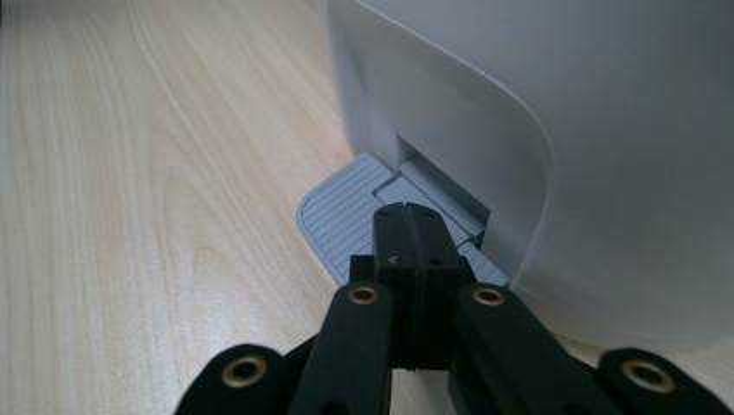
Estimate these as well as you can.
Query: Tell me if the ribbed pedal at [341, 215] is farther away than the point at [707, 75].
(a) Yes (b) No
Result: a
Query: how far away is the bin wall at [553, 130] from the camera in this shot
(a) 1.7in (b) 2.4in
Result: b
Query: Tell me the distance from the camera to the point at [310, 267].
(a) 10.8in (b) 22.7in (c) 5.1in
Result: c
